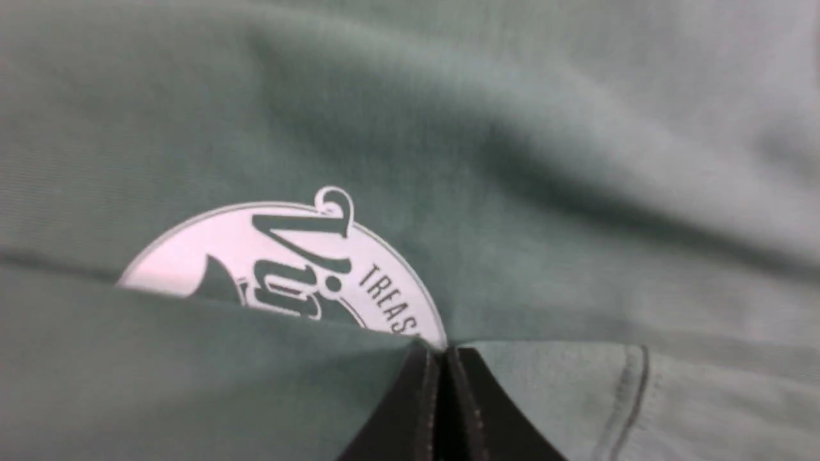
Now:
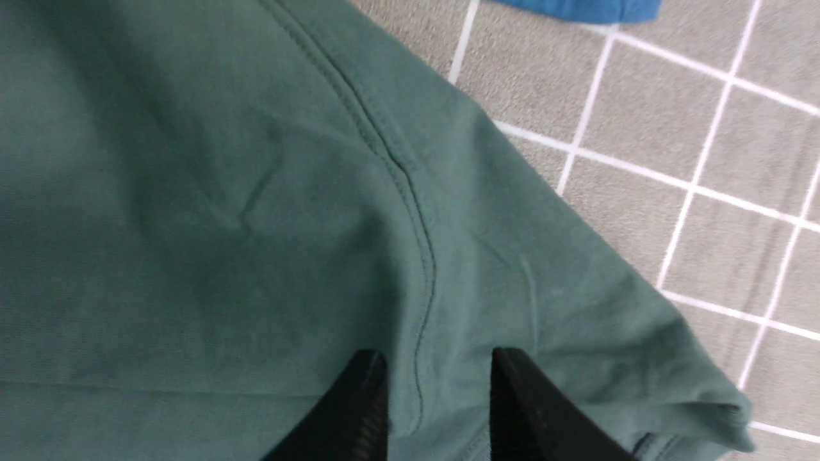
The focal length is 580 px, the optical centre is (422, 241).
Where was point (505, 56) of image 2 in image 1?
out of view
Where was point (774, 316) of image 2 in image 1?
out of view
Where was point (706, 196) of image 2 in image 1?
out of view
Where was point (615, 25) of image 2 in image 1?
out of view
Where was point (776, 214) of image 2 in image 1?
out of view
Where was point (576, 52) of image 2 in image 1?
out of view
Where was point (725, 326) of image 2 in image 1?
out of view
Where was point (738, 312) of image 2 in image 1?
out of view
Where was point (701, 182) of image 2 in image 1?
out of view
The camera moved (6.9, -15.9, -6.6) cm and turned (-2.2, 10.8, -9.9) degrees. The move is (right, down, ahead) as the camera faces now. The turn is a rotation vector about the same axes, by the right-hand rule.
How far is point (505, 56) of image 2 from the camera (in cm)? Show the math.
Match in image 1: out of view, so can't triangulate
Depth: about 18.7 cm
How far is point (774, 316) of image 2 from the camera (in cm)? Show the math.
Match in image 1: out of view, so can't triangulate
Depth: about 22.2 cm
